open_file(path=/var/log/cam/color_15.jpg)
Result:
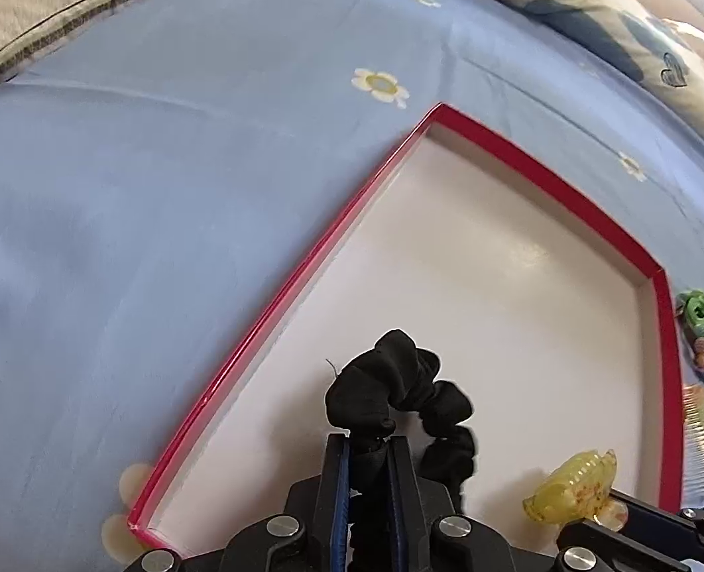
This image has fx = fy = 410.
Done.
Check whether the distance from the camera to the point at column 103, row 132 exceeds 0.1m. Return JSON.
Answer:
{"answer": true}
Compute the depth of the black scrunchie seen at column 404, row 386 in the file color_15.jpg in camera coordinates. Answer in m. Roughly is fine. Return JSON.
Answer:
{"answer_m": 0.12}
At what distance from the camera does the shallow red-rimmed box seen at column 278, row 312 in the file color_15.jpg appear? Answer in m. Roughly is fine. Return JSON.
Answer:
{"answer_m": 0.14}
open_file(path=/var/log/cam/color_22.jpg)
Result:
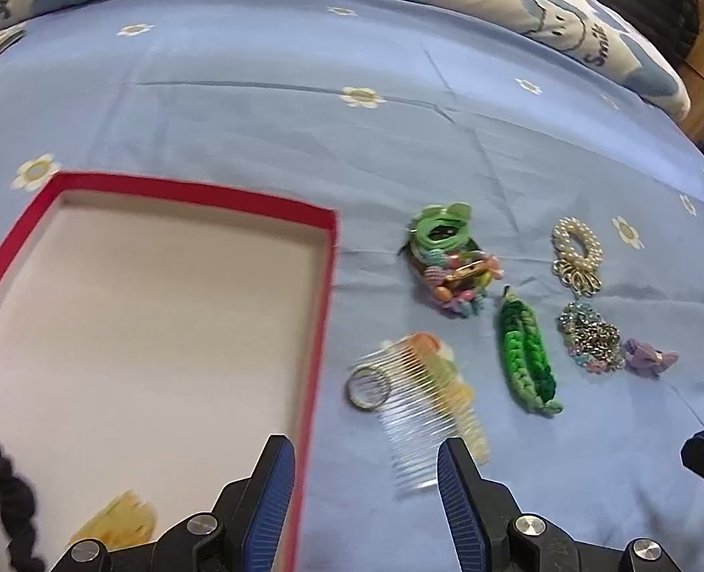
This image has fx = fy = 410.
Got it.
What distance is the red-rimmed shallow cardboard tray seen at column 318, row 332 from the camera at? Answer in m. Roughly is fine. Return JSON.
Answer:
{"answer_m": 0.21}
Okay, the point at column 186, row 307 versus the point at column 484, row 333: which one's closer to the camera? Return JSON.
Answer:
{"answer": "point at column 186, row 307"}
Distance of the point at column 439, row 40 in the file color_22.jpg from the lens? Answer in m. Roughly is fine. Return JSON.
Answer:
{"answer_m": 0.58}
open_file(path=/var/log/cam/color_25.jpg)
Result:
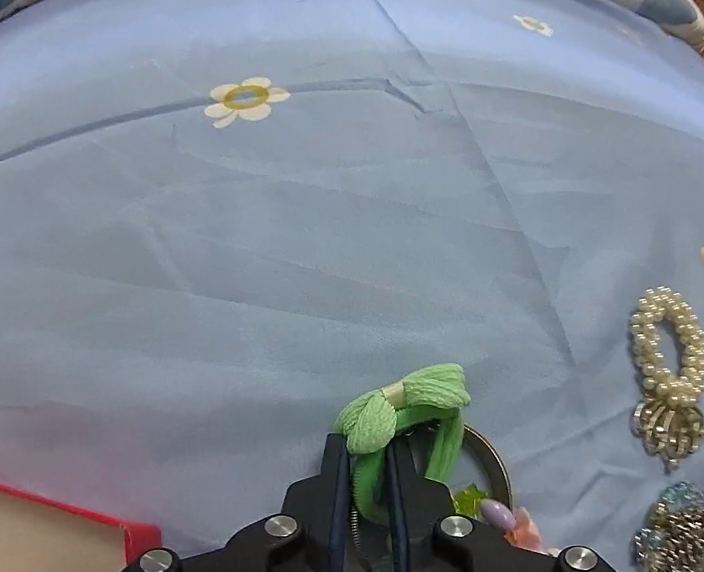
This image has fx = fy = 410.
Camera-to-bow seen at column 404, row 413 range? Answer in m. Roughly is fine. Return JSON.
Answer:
{"answer_m": 0.12}
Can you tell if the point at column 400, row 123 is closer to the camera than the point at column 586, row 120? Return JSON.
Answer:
{"answer": true}
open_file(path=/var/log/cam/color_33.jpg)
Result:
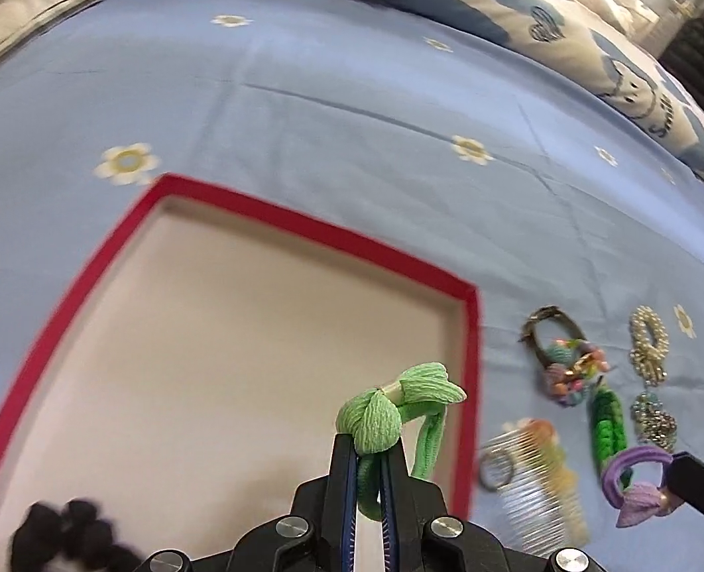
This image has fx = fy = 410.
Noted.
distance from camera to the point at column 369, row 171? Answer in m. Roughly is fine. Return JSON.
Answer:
{"answer_m": 0.32}
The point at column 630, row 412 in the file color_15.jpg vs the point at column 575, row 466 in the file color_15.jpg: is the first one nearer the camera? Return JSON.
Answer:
{"answer": false}
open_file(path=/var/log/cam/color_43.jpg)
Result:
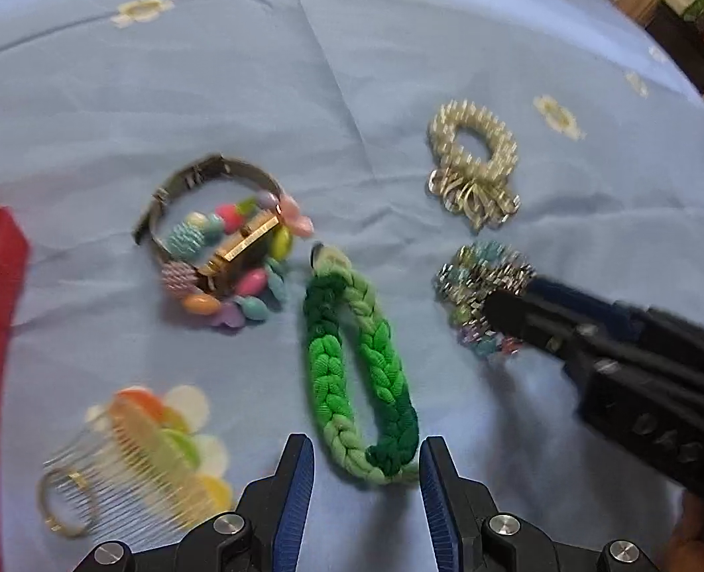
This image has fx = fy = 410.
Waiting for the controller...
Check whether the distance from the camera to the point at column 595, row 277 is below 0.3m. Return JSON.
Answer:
{"answer": true}
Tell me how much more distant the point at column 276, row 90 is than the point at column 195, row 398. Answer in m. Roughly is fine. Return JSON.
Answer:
{"answer_m": 0.08}
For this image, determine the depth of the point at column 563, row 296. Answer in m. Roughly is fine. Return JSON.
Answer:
{"answer_m": 0.17}
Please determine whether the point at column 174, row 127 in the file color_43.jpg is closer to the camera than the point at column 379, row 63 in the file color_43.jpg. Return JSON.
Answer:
{"answer": true}
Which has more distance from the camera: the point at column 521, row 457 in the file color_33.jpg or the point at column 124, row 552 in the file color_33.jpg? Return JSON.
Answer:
{"answer": "point at column 521, row 457 in the file color_33.jpg"}
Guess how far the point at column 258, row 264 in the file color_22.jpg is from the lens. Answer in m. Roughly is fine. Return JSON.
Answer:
{"answer_m": 0.25}
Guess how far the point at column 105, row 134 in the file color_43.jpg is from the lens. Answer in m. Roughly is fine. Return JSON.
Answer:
{"answer_m": 0.17}
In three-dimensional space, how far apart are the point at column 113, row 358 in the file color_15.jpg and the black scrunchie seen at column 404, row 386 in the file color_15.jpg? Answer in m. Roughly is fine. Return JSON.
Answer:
{"answer_m": 0.10}
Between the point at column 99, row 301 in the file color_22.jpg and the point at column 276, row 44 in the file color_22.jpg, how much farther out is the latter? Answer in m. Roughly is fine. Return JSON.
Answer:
{"answer_m": 0.24}
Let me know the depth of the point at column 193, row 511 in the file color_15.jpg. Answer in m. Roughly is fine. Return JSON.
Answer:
{"answer_m": 0.11}
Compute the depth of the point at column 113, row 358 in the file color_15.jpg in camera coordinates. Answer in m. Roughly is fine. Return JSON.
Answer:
{"answer_m": 0.13}
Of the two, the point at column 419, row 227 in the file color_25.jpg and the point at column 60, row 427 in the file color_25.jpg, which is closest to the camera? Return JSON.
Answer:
{"answer": "point at column 60, row 427 in the file color_25.jpg"}
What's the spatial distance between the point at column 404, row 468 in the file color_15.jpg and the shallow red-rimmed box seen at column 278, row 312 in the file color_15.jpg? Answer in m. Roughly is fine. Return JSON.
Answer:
{"answer_m": 0.07}
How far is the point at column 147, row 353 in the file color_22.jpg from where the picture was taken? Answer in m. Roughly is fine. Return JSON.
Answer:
{"answer_m": 0.20}
